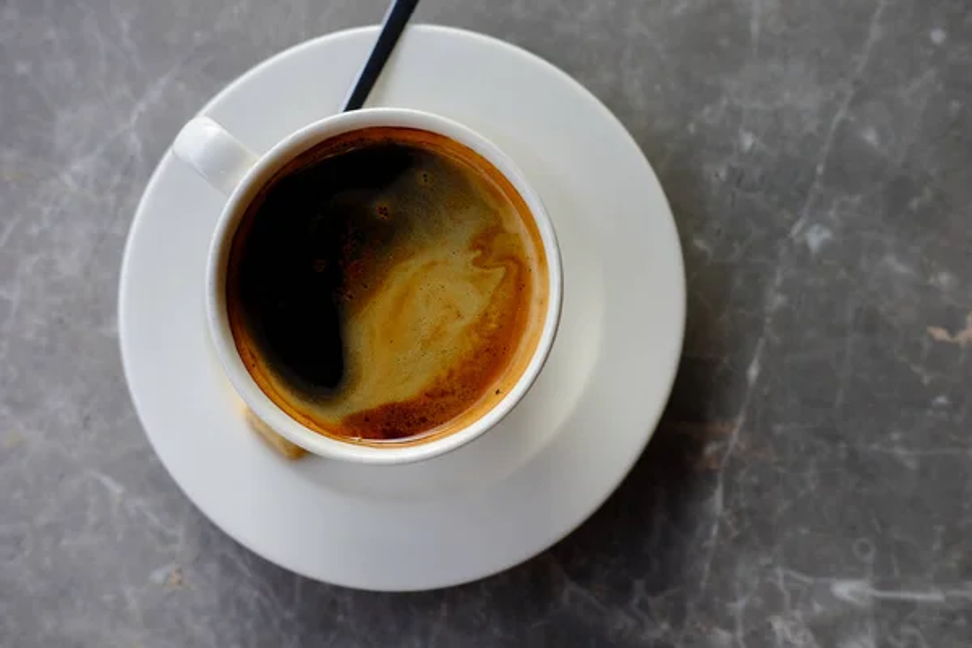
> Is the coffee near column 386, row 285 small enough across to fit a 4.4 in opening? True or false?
true
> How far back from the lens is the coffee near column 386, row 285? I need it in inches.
Looks like 15.0 in.
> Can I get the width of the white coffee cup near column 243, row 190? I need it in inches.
Approximately 3.3 in.
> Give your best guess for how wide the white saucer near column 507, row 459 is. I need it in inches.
It measures about 5.9 in.
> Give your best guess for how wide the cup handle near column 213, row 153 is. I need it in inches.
0.5 in wide.
